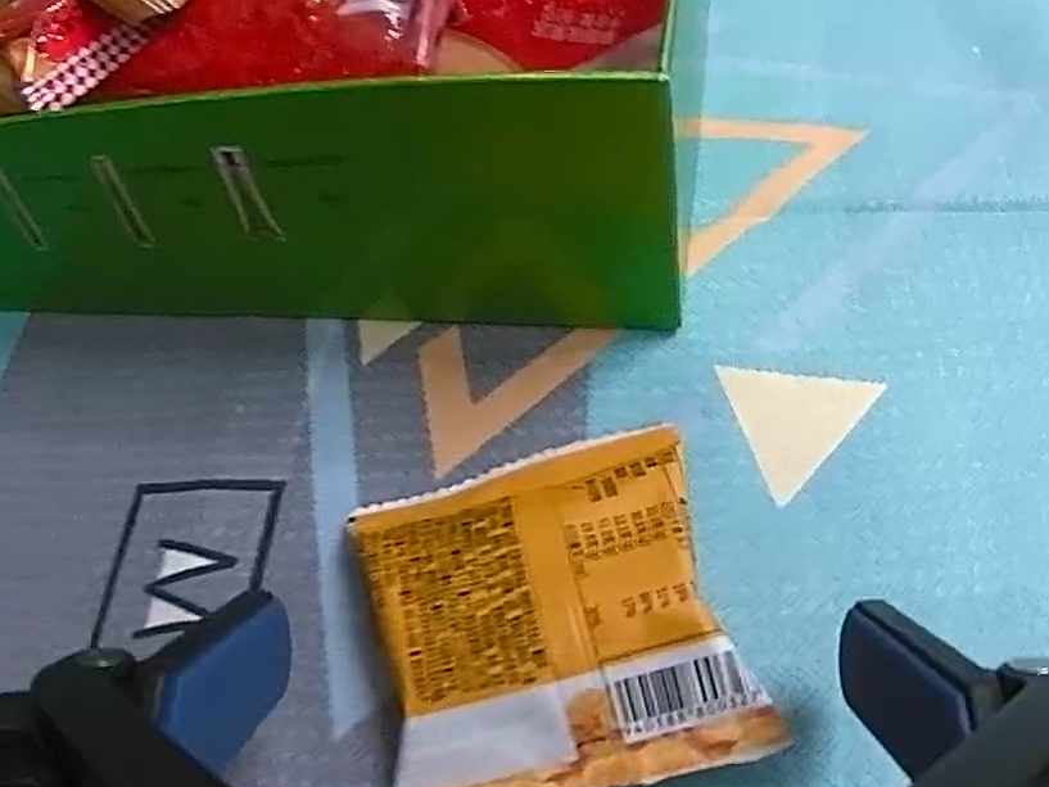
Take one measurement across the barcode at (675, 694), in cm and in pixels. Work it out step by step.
Real size ≈ 2.3 cm
Edges: (614, 710), (746, 677)
Size in the image = sqrt((746 - 614)^2 + (710 - 677)^2) = 136 px
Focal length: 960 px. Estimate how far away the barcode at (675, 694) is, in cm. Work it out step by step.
Depth = focal length * real size / size in the image = 960 * 2.3 / 136 = 16.2 cm
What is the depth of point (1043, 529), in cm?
17.6
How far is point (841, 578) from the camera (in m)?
0.18
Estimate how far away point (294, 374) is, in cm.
22.5
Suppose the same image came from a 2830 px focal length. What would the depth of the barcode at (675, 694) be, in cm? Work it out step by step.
Depth = focal length * real size / size in the image = 2830 * 2.3 / 136 = 47.9 cm
